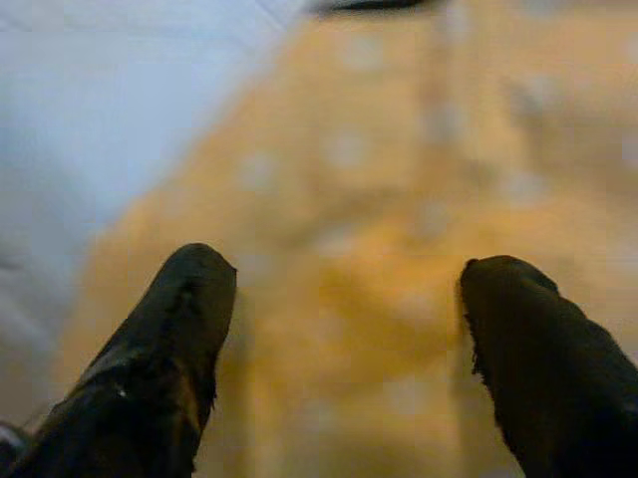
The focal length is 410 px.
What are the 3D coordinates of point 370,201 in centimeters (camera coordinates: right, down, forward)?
(1.4, -0.9, 11.1)

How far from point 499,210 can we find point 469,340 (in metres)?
0.035

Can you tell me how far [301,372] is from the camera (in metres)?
0.100

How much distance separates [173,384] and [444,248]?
0.240 ft

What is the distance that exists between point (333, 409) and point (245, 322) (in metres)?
0.031

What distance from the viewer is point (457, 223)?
10.8 cm

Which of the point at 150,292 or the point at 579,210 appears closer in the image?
the point at 150,292

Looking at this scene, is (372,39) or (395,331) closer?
(395,331)

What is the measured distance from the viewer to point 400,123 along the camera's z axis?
0.374ft

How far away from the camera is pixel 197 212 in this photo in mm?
118

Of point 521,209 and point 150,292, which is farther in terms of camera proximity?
point 521,209

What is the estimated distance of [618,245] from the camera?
3.85 inches

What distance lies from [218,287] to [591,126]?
10.5cm

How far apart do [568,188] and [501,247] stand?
0.078ft

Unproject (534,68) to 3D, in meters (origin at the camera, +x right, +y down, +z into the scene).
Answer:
(0.060, -0.047, 0.112)

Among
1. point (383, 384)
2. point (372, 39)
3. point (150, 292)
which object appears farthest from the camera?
point (372, 39)

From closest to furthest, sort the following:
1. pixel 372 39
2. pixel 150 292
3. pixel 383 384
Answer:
pixel 150 292
pixel 383 384
pixel 372 39

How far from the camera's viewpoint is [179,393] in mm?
63

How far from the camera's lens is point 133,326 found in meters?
0.068

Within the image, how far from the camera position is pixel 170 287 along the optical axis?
7.7 cm

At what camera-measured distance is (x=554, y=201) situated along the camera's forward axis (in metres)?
0.104

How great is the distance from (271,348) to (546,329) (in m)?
0.063

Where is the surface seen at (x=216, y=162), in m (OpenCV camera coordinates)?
(-0.032, -0.022, 0.124)
